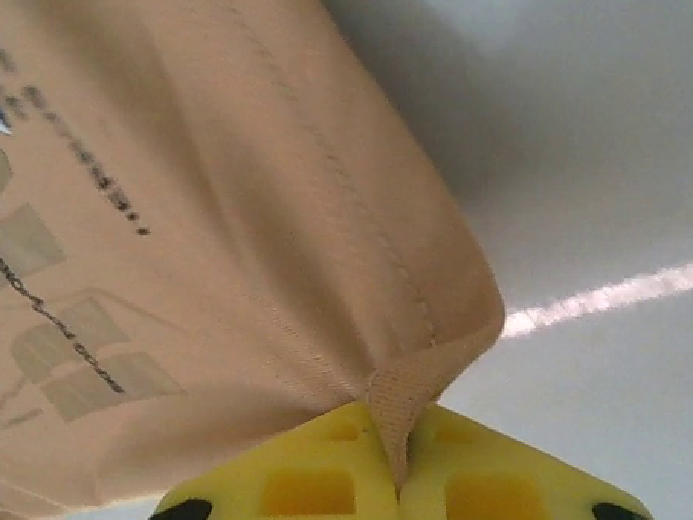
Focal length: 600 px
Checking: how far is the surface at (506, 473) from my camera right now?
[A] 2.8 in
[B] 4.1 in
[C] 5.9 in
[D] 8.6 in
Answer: [A]
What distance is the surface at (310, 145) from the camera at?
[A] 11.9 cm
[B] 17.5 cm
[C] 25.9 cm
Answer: [A]
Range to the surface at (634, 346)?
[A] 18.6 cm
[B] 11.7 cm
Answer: [B]
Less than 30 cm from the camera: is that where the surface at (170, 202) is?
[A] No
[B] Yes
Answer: [B]
